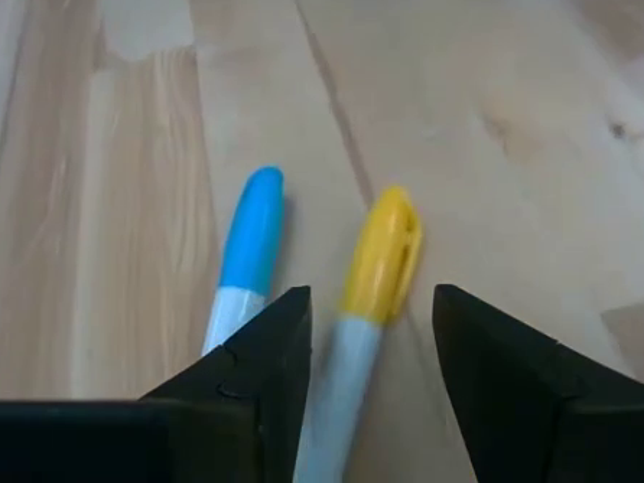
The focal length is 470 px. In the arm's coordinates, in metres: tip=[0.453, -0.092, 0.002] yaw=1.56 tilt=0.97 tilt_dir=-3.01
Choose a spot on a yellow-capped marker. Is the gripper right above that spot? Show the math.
Yellow-capped marker: pixel (383, 266)
Where the gripper would land: (376, 309)
Gap right in the image ≈ 0.003 m
Gap up in the image ≈ 0.010 m
Image right, in the arm's axes = (cos(yaw), sin(yaw)) = (cos(1.56), sin(1.56)) = (0.011, 1.000)
Image up, in the arm's axes = (-sin(yaw), cos(yaw)) = (-1.000, 0.011)
Move = gap right × image right + gap up × image up = 0.003 × (0.011, 1.000) + 0.010 × (-1.000, 0.011) = (-0.010, 0.003) m
Target = tip + move = (0.453, -0.092) + (-0.010, 0.003) = (0.443, -0.089) m
Distance to move = √((-0.010)² + 0.003²) = 0.010 m
Lined up (within 0.02 m)? 0.010 < 0.02, so yes
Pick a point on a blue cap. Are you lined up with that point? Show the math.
Blue cap: pixel (251, 250)
Where the gripper would land: (376, 309)
Gap right in the image ≈ -0.030 m
Gap up in the image ≈ 0.017 m
Image right, in the arm's axes = (cos(yaw), sin(yaw)) = (cos(1.56), sin(1.56)) = (0.011, 1.000)
Image up, in the arm's axes = (-sin(yaw), cos(yaw)) = (-1.000, 0.011)
Move = gap right × image right + gap up × image up = -0.030 × (0.011, 1.000) + 0.017 × (-1.000, 0.011) = (-0.017, -0.030) m
Target = tip + move = (0.453, -0.092) + (-0.017, -0.030) = (0.436, -0.122) m
Distance to move = √((-0.017)² + (-0.030)²) = 0.034 m
Lined up (within 0.02 m)? 0.034 ≥ 0.02, so no
